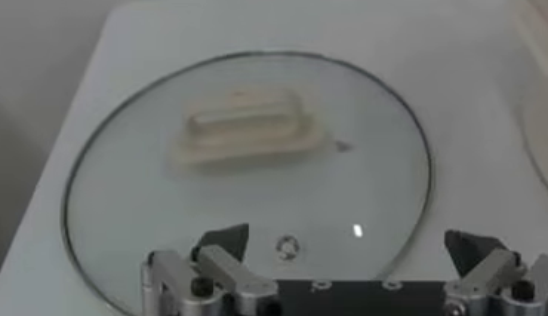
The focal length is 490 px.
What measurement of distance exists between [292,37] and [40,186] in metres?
0.270

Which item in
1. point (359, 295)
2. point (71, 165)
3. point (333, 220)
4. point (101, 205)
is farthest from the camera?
point (71, 165)

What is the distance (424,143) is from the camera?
0.384m

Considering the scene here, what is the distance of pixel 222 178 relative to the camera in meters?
0.381

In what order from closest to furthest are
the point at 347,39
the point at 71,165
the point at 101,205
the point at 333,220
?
1. the point at 333,220
2. the point at 101,205
3. the point at 71,165
4. the point at 347,39

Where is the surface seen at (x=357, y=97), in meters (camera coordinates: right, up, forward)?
(0.075, 0.054, 0.428)

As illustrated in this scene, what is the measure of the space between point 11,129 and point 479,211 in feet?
2.080

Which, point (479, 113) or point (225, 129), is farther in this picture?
point (479, 113)

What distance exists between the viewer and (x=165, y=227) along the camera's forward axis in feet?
1.177

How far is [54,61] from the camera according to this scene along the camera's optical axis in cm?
63.9

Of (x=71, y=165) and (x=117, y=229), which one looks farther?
(x=71, y=165)

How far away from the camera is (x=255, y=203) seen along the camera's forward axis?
0.364 metres

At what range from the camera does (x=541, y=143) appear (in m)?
0.339

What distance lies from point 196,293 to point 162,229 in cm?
21.4

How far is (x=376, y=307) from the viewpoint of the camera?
148 millimetres

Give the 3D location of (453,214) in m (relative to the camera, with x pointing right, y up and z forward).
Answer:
(0.129, -0.040, 0.340)

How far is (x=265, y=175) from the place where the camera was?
14.93 inches

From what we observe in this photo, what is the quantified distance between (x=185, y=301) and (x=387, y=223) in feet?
0.711

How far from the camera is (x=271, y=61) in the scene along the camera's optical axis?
1.557 ft

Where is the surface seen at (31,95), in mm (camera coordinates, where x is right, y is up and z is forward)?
(-318, 83, 672)

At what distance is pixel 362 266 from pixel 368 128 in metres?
0.127

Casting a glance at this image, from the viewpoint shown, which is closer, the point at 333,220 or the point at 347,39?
the point at 333,220

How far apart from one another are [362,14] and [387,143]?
0.201 m
